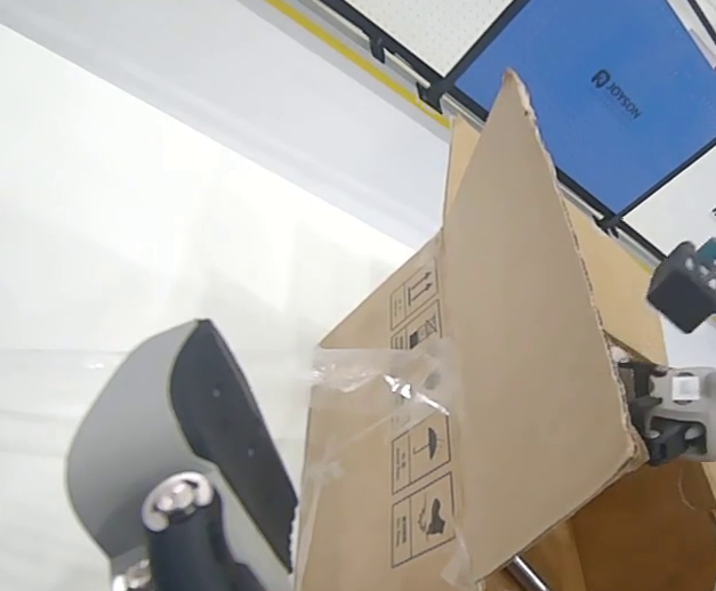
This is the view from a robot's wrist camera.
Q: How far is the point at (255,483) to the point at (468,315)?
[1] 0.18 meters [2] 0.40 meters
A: [1] 0.18 meters
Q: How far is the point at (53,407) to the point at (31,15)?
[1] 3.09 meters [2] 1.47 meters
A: [2] 1.47 meters
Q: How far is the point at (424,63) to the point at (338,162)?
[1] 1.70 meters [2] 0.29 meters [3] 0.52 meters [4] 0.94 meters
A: [4] 0.94 meters
